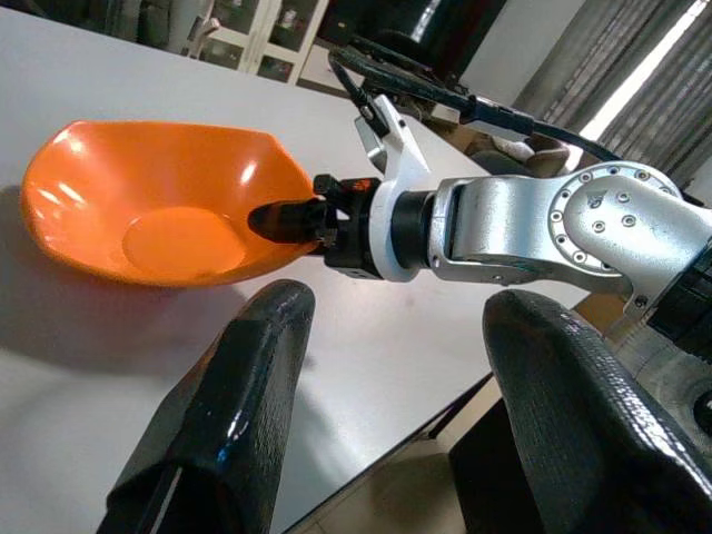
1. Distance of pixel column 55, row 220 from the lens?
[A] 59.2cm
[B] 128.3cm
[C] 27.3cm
[C] 27.3cm
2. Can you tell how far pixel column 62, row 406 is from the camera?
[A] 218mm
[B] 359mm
[A] 218mm
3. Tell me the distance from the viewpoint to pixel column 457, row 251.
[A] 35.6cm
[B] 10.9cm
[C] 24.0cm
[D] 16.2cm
[C] 24.0cm
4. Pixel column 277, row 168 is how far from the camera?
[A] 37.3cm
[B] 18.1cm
[A] 37.3cm
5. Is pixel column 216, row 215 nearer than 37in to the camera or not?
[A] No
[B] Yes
[B] Yes
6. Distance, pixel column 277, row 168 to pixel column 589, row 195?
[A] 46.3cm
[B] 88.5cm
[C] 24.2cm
[C] 24.2cm
